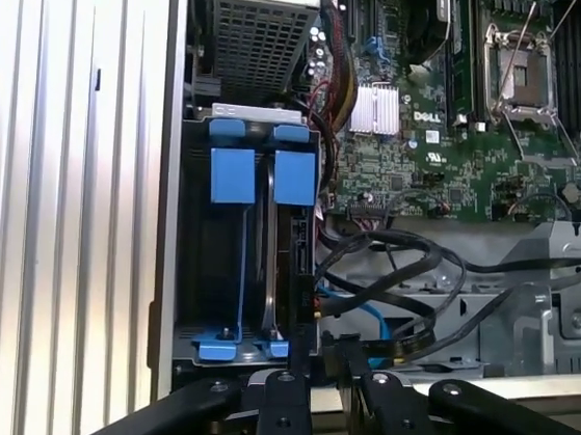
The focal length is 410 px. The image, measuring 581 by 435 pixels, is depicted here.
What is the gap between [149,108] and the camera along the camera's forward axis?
353mm

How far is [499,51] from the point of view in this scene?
392 mm

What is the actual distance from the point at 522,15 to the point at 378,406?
0.444 meters

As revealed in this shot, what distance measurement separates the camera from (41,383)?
0.303 m

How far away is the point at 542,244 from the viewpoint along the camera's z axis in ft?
0.976

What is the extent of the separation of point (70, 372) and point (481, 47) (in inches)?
17.86

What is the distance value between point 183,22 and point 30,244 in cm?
22.7

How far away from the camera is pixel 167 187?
17.6cm

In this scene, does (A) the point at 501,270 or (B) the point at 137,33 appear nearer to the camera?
(A) the point at 501,270

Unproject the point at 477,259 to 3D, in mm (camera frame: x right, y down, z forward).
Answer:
(173, 39, 378)

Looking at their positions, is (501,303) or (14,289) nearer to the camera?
(501,303)

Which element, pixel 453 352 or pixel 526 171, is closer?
pixel 453 352

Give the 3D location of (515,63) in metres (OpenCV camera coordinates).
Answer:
(0.216, -0.148, 0.395)

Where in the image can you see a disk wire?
(376, 283)

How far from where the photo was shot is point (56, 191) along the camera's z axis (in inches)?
12.87

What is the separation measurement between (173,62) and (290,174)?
7.2cm

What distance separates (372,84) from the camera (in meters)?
0.358

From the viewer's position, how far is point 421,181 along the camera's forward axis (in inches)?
14.27
